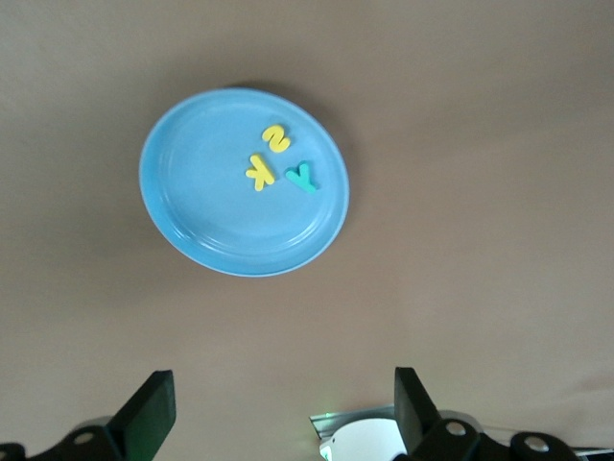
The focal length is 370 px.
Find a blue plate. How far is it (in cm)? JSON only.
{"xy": [237, 230], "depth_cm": 39.8}
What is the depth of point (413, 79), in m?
0.320
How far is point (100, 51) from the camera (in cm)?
30.6
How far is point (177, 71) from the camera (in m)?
0.315
